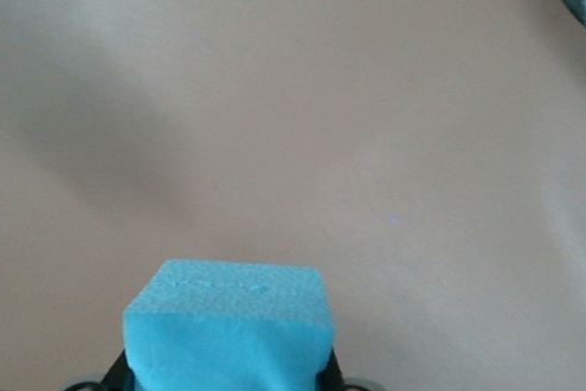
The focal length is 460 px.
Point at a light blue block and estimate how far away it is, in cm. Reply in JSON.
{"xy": [229, 340], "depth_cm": 12.2}
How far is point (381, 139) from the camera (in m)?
0.358
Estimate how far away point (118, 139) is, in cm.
34.7
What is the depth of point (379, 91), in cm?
35.4
